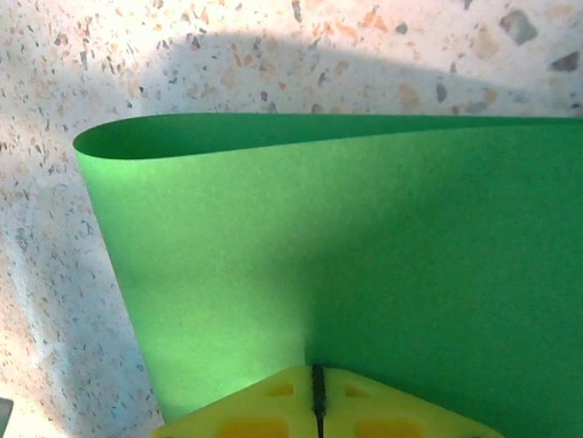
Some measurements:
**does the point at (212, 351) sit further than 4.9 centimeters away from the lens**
yes

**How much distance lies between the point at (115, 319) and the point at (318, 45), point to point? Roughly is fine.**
My estimate is 10 centimeters.

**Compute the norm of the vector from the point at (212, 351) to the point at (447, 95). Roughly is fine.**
Looks like 7 centimeters.

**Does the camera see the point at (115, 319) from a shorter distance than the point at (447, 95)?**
no

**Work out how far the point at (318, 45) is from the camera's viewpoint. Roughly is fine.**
7 centimeters from the camera.

